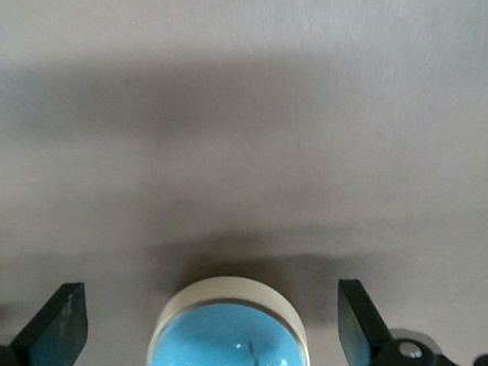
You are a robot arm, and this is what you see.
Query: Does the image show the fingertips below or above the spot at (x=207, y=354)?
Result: Above.
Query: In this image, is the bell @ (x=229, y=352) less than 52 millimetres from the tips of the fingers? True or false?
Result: True.
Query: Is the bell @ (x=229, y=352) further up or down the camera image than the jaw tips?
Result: Down.
